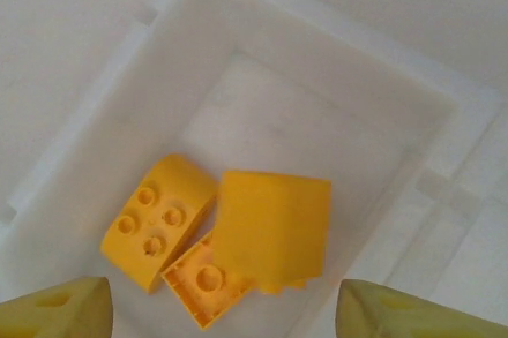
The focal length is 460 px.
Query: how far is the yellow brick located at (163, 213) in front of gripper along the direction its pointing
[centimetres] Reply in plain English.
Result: Still 9.6 centimeters.
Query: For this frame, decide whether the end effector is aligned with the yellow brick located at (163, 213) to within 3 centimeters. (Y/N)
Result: N
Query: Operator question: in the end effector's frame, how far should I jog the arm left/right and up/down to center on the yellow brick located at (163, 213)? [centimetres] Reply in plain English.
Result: The gripper should go 2.7 centimeters left and 4.8 centimeters down.
